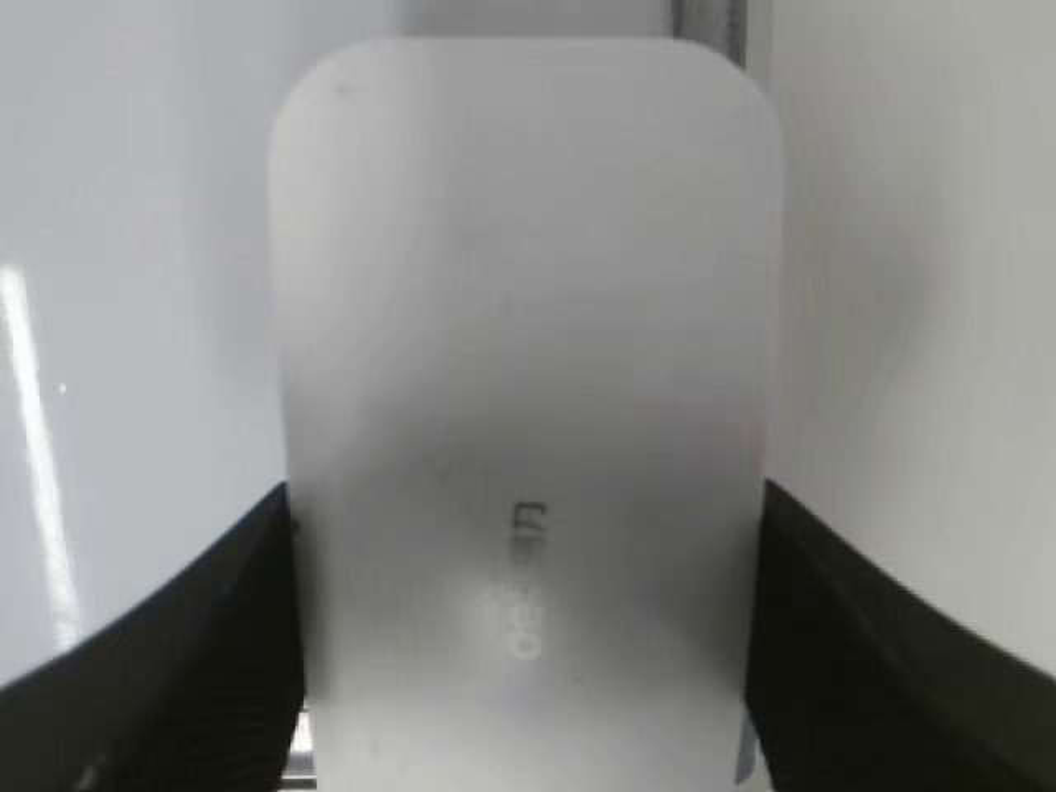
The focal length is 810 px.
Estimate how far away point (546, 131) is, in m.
0.10
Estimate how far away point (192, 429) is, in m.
0.18
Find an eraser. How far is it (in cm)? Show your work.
Pixel: (523, 429)
Opposite edges: (286, 414), (764, 414)
Size in the image = 764 - 286 = 478 px
Physical size ≈ 6.2 cm
Distance = focal length * physical size / size in the image = 810 * 6.2 / 478 = 10.5 cm
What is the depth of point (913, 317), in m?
0.18
